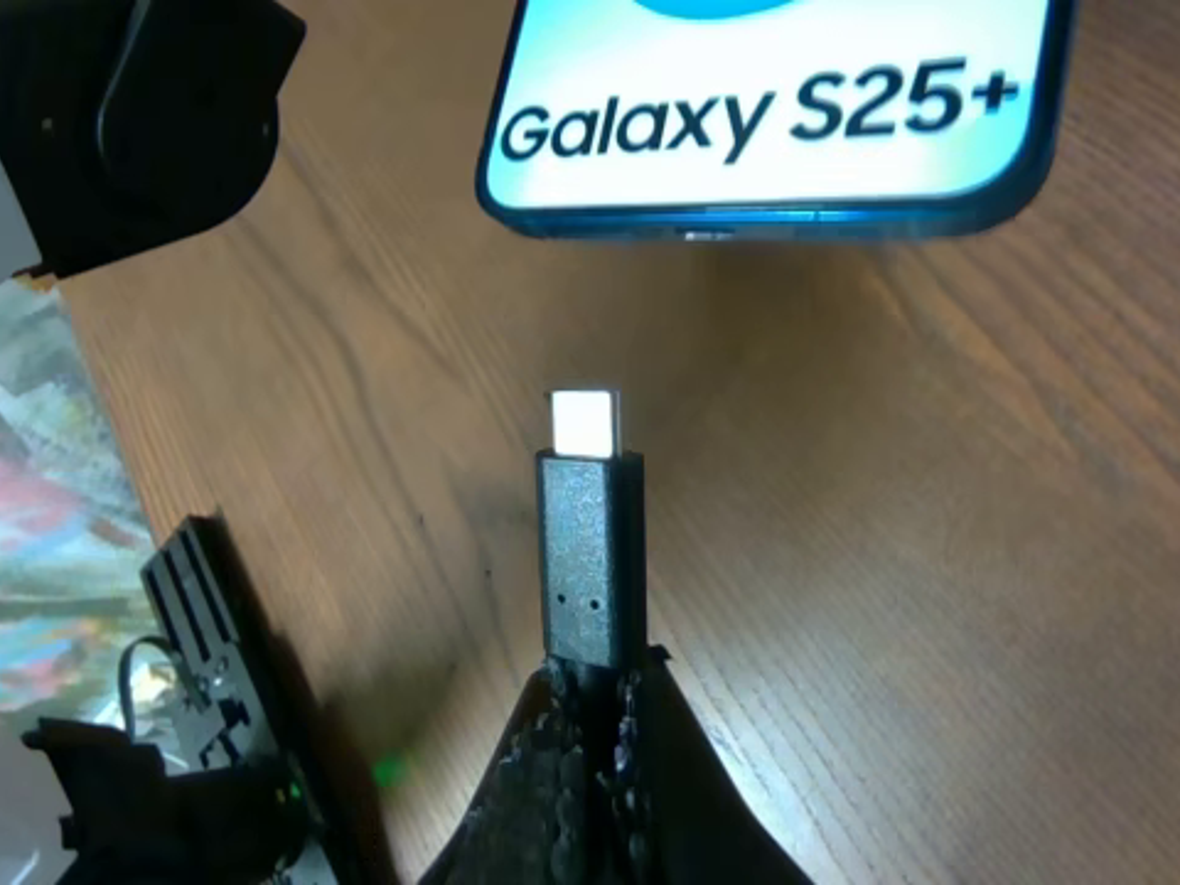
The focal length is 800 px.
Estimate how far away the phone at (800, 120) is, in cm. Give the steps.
Actual size ≈ 7.3 cm
Opposite edges: (490, 120), (1058, 120)
Size in pixels = 1058 − 490 = 568 px
Distance = focal length × actual size / size in pixels = 800 × 7.3 / 568 = 10.3 cm
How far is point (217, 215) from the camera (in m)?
0.198
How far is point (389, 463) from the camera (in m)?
0.480
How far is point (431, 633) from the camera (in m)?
0.438
